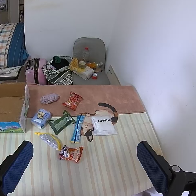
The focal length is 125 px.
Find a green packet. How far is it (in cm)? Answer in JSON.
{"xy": [61, 122], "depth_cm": 59.7}
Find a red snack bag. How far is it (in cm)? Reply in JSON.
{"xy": [73, 100], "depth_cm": 70.3}
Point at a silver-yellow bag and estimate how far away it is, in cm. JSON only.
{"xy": [49, 139], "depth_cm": 53.5}
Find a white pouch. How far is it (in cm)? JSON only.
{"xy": [103, 125], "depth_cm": 61.2}
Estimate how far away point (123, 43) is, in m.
1.032
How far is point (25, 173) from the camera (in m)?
0.445
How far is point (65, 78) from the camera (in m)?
1.327
